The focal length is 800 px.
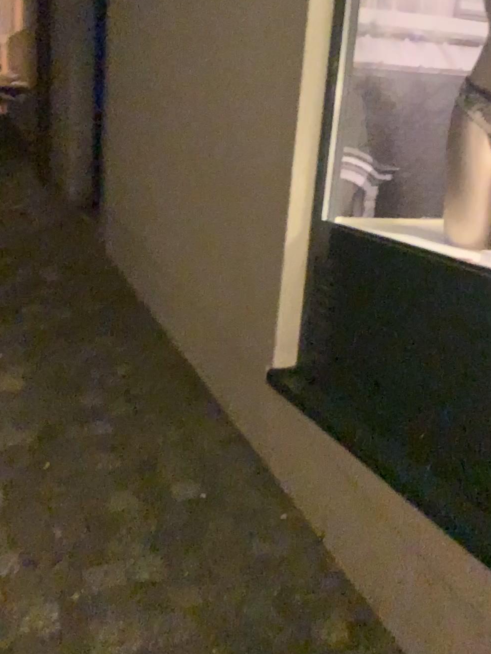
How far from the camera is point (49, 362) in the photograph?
3112 millimetres

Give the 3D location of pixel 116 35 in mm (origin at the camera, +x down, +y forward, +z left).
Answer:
(-1489, 3998, 655)

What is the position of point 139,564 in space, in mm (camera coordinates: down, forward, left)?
(594, 2021, 266)

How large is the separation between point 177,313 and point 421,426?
154 cm

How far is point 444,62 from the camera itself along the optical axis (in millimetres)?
2370

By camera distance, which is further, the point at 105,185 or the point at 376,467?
the point at 105,185

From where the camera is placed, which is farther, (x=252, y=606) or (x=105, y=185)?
(x=105, y=185)

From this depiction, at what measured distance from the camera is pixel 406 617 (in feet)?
5.86

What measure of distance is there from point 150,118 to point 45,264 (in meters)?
1.15

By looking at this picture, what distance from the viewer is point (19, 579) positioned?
1918mm

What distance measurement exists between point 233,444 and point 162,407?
13.7 inches

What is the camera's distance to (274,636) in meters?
1.84

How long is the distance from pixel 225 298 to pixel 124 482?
27.4 inches

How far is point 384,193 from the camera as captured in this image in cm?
243

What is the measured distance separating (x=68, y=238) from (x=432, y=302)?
3289 mm

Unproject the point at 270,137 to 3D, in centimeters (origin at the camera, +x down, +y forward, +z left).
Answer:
(-56, 235, -8)

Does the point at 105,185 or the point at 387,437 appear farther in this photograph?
the point at 105,185

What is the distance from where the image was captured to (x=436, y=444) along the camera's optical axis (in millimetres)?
1769

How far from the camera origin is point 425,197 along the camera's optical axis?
2.50 m

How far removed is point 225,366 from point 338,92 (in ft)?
3.22

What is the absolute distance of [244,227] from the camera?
2.52 m
